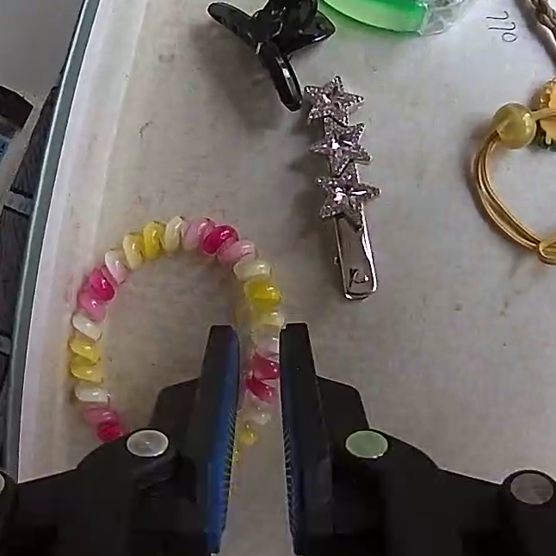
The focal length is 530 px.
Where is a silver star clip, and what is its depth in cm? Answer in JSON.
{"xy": [339, 142], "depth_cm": 14.6}
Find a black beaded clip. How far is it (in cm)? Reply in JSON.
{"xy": [291, 21], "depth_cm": 14.4}
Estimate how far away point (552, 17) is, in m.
0.150
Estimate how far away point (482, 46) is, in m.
0.156
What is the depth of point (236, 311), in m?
0.147
